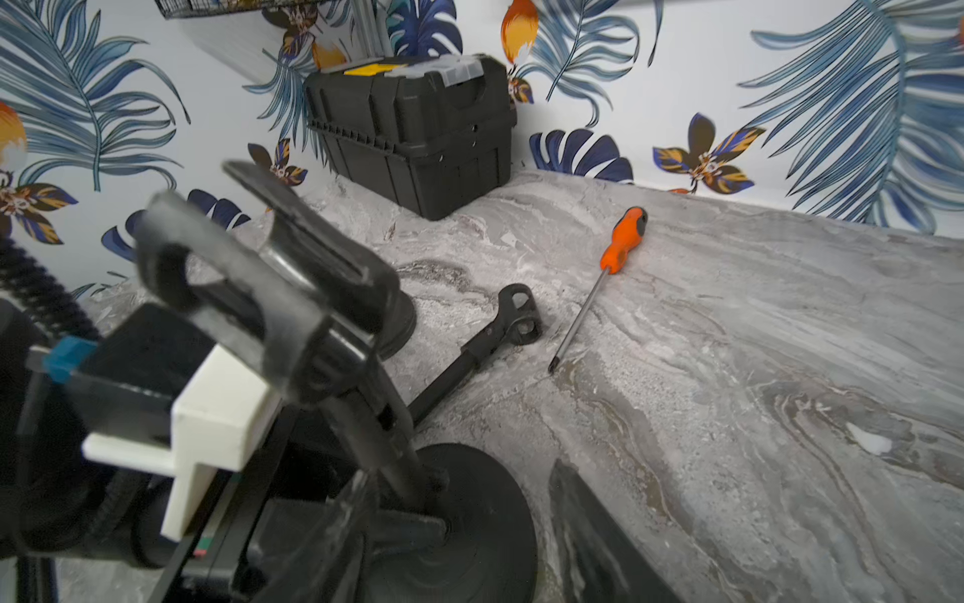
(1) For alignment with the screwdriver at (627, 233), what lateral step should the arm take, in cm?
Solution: Right: 18.6 centimeters
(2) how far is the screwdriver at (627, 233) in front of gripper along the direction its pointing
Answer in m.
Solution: 0.325 meters
